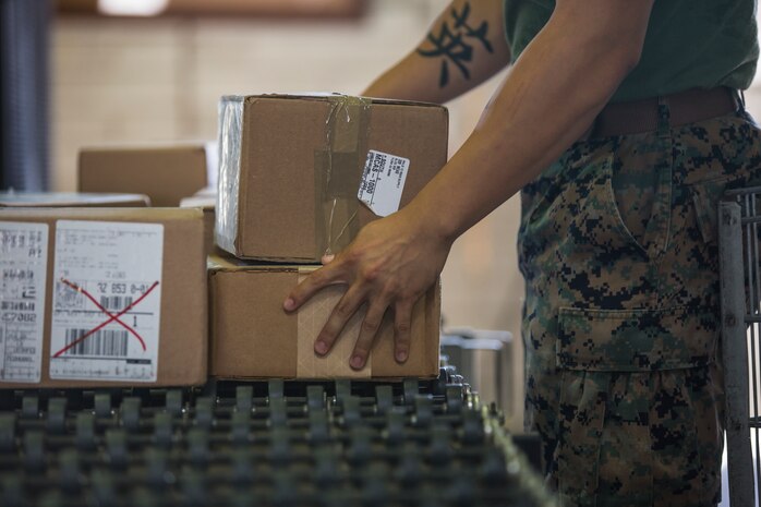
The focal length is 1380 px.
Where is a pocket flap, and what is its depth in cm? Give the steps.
Pixel: (636, 339)
Edge pixels: (557, 341), (717, 337)
Size in the image = √((717 - 557)² + (341 - 337)²) = 160 px
Real size ≈ 18.0 cm
Distance = focal length · real size / size in the image = 1380 · 18.0 / 160 = 155.2 cm
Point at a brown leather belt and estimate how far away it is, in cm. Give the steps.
Pixel: (675, 107)
Edge pixels: (592, 125), (738, 97)
Size in the image = √((738 - 592)² + (125 - 97)²) = 149 px
Real size ≈ 17.0 cm
Distance = focal length · real size / size in the image = 1380 · 17.0 / 149 = 157.4 cm
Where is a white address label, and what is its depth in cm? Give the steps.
Pixel: (106, 301)
Edge pixels: (101, 379), (110, 222)
Size in the image = √((110 - 101)² + (379 - 222)²) = 157 px
Real size ≈ 15.5 cm
Distance = focal length · real size / size in the image = 1380 · 15.5 / 157 = 136.2 cm
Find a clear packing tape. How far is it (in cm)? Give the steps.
Pixel: (340, 171)
Edge pixels: (329, 254), (349, 97)
Size in the image = √((349 - 329)² + (254 - 97)²) = 158 px
Real size ≈ 16.7 cm
Distance = focal length · real size / size in the image = 1380 · 16.7 / 158 = 145.9 cm
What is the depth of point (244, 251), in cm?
144.0
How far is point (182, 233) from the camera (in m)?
1.36
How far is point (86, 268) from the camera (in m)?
1.35
